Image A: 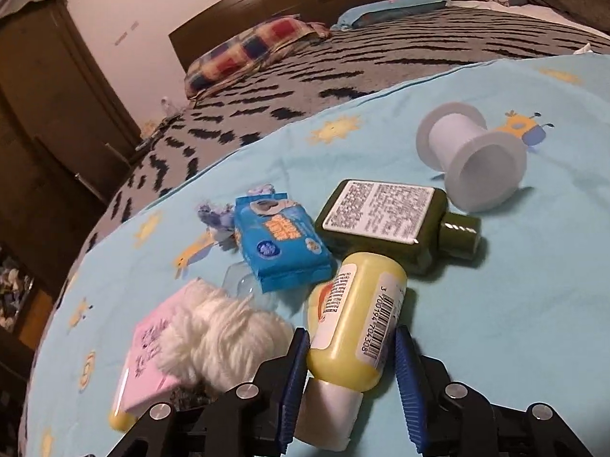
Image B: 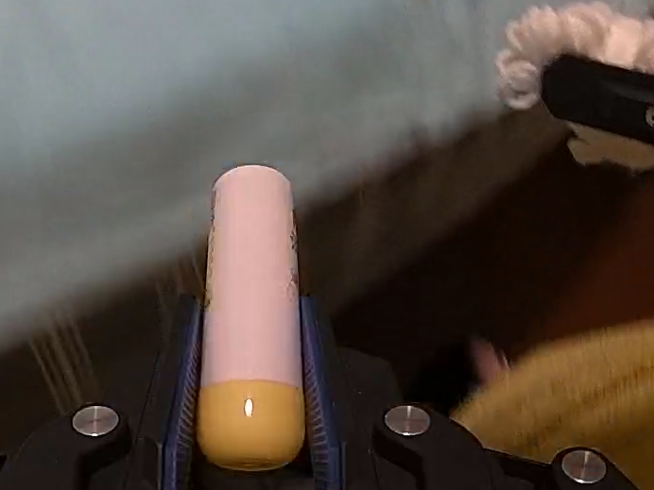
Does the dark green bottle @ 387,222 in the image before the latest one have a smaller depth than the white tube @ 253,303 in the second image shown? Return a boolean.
False
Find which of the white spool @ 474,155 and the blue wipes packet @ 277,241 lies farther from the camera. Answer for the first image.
The blue wipes packet
